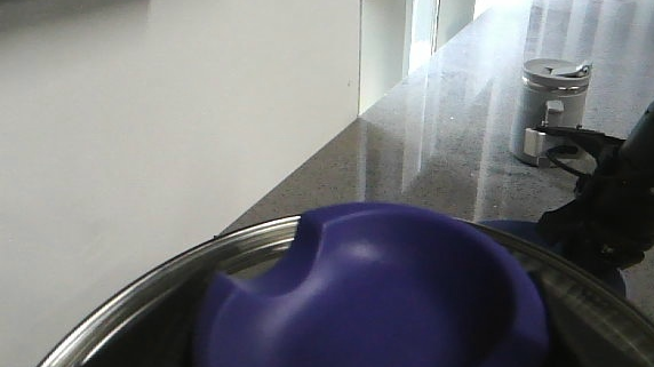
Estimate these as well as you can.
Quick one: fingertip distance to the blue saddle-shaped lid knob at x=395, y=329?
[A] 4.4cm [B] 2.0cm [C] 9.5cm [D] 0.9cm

[B]

